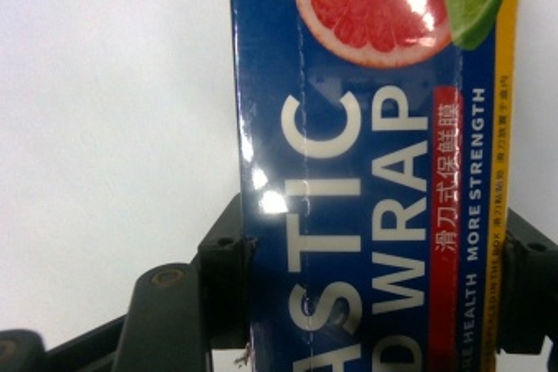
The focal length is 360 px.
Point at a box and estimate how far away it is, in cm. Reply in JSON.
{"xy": [374, 78], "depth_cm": 6.0}
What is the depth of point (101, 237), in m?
0.135
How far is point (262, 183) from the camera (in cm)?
6.7
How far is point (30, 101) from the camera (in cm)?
12.7
